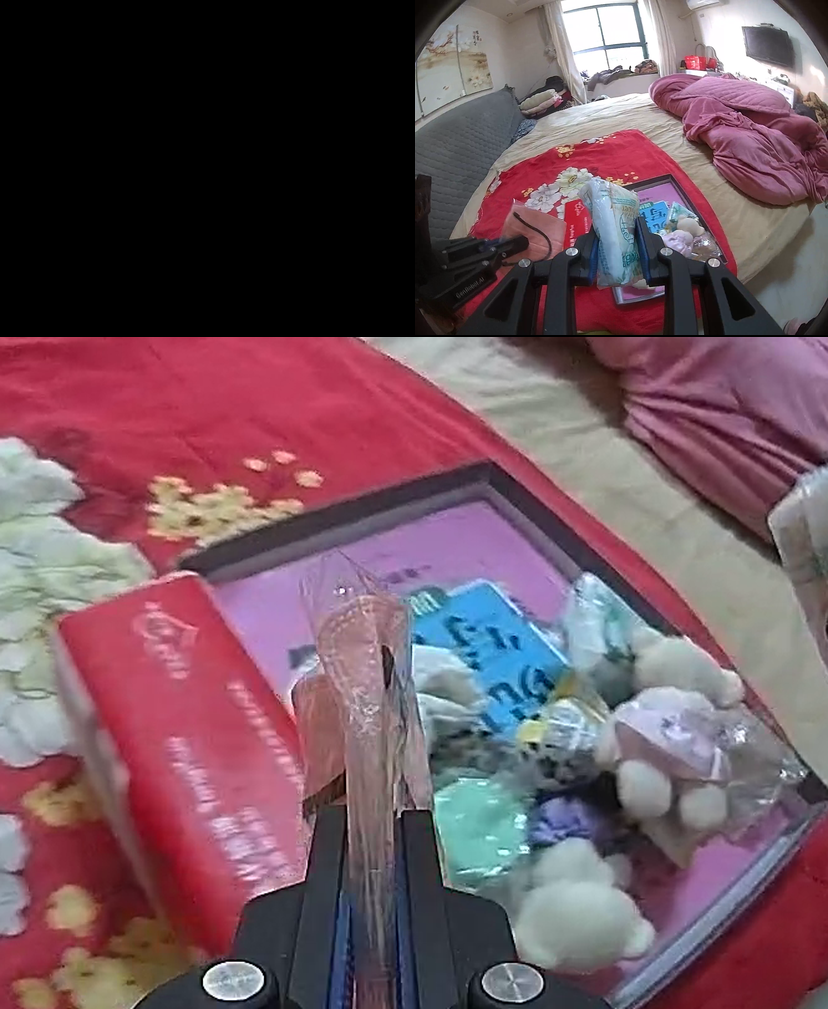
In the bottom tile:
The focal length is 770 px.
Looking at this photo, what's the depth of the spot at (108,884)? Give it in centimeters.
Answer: 30.0cm
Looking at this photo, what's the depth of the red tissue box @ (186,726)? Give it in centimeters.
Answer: 26.5cm
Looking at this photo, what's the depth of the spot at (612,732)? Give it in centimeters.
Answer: 32.5cm
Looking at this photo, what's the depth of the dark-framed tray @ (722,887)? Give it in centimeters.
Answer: 35.2cm
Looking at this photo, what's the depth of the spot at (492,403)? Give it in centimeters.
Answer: 61.1cm
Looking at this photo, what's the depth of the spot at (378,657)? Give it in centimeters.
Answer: 13.7cm
